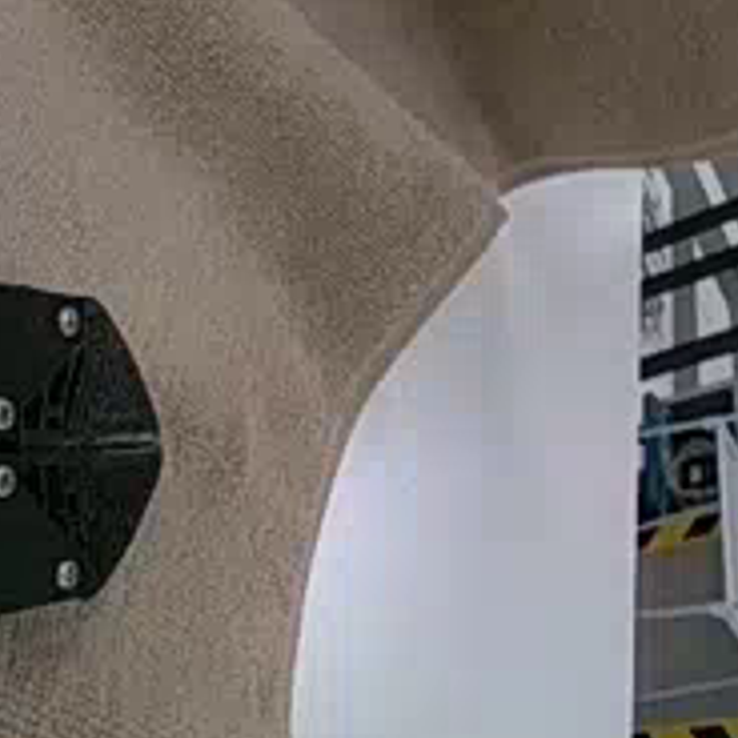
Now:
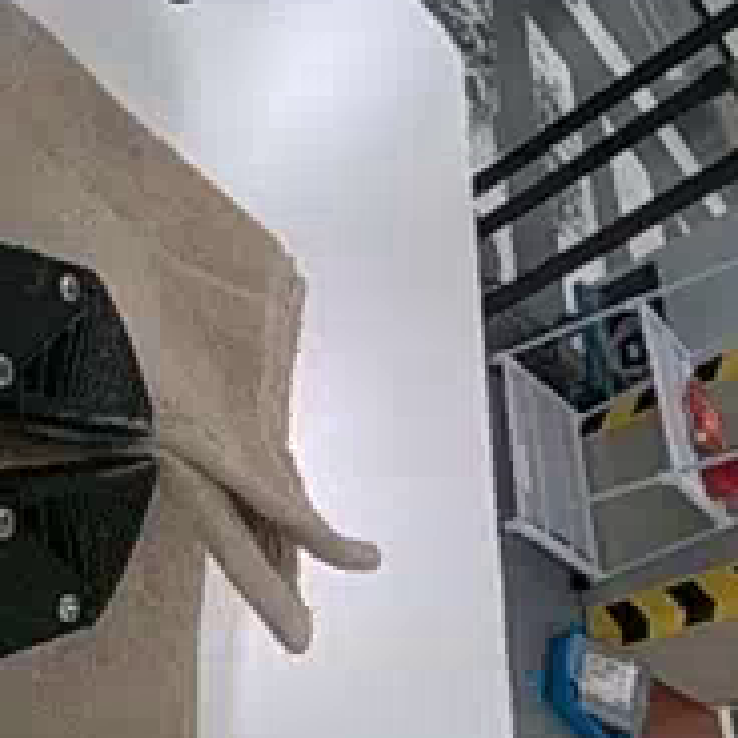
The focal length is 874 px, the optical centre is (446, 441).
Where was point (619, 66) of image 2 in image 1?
[715, 194]
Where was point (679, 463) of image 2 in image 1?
[733, 597]
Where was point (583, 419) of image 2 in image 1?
[638, 530]
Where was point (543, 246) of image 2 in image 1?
hidden
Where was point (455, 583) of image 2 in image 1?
[592, 663]
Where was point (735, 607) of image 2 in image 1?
out of view
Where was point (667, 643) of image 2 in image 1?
out of view
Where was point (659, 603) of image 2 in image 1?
out of view
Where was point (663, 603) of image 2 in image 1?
out of view
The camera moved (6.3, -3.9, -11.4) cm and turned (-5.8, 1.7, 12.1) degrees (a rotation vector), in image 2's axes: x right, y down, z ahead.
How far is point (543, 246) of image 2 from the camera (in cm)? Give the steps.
In image 1: hidden, so can't triangulate
Depth by eye ≈ 323.0 cm
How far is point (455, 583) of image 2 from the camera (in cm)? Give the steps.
In image 1: (592, 663)
Lens distortion: small
Corrected for the turn = (592, 663) rotated by (5.8, -1.7, -12.1) degrees = (596, 539)
Parallax in x = 596 - 455 = 141 px
Pixels from centre = 596 - 446 = 150 px
Depth = (focal length × move right - pixels from centre × move ahead) / parallax = (874 × 6.3 - 150 × (-11.4)) / 141 = (5506.2 - (-1710)) / 141 = 7216.2 / 141 = 51.2 cm
